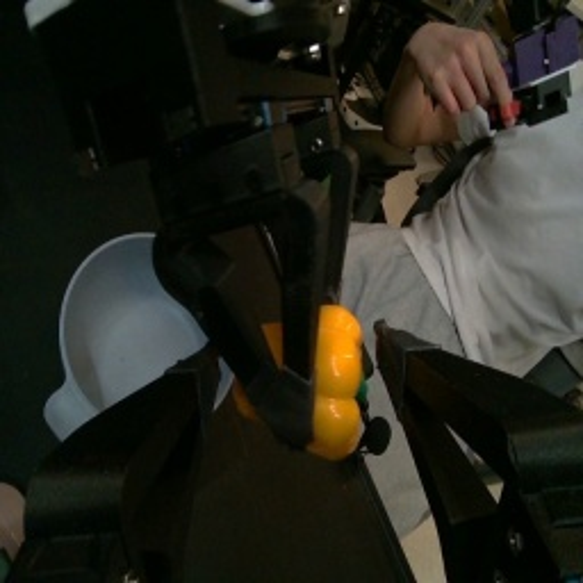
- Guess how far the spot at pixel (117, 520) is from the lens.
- 6.9 centimeters
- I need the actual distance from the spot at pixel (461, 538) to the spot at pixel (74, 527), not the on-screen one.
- 9.8 centimeters
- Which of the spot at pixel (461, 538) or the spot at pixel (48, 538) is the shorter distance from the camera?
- the spot at pixel (48, 538)
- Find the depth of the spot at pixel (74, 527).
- 6.9 centimeters
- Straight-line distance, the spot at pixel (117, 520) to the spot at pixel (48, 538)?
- 1.3 centimeters
